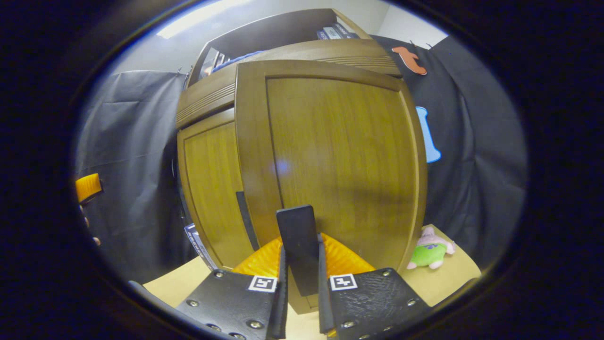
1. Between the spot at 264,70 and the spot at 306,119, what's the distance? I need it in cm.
about 8.7 centimeters
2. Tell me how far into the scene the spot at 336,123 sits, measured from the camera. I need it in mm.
about 147 millimeters
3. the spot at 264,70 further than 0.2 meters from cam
no
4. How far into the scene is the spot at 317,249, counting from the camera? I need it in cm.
about 11.6 centimeters
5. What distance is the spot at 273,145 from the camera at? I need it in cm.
about 14.3 centimeters
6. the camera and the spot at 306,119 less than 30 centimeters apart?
yes
